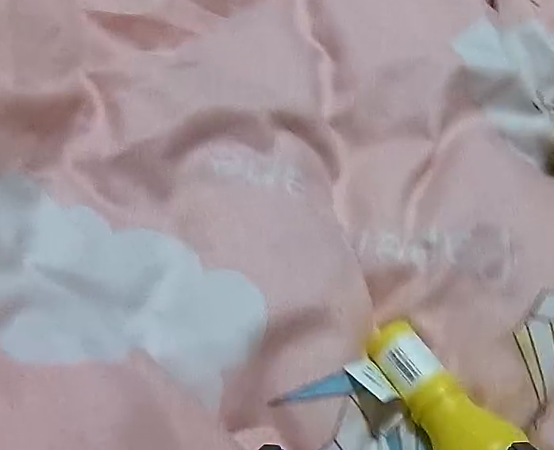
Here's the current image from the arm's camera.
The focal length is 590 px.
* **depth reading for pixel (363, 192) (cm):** 29.8
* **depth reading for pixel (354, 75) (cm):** 33.8
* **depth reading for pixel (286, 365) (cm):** 23.1
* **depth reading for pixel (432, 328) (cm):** 25.4
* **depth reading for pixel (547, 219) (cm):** 27.3
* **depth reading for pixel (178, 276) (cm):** 24.6
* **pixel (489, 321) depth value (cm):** 24.6
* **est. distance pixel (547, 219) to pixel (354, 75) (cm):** 13.9
